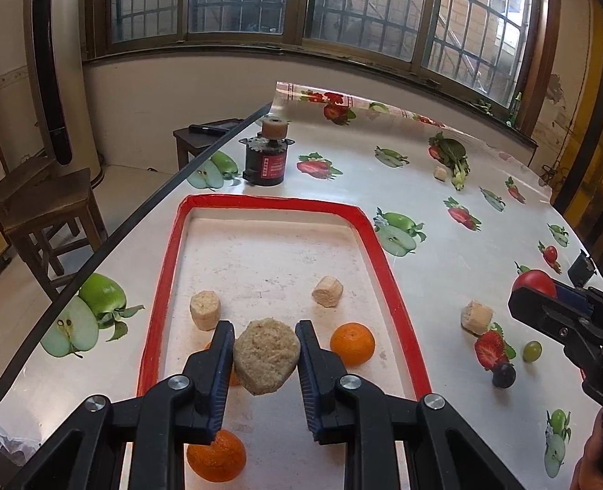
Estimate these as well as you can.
The cork seen at column 275, row 128 is how far from the camera?
[A] 28.0 inches
[B] 6.4 inches
[C] 13.3 inches
[D] 58.8 inches
Answer: C
Between the wooden stool seen at column 45, row 204 and the red-rimmed tray seen at column 387, row 268, which is nearer the lens?
[A] the red-rimmed tray
[B] the wooden stool
Answer: A
From the wooden stool seen at column 45, row 204, how far is point column 54, row 289?
[A] 34.2 inches
[B] 15.7 inches
[C] 74.7 inches
Answer: B
Estimate the camera's range to the tan chunk seen at column 477, row 316.
[A] 9.7 inches
[B] 21.3 inches
Answer: A
Give the depth of point column 228, row 64 relative to the camera.
[A] 47.6 inches
[B] 31.8 inches
Answer: A
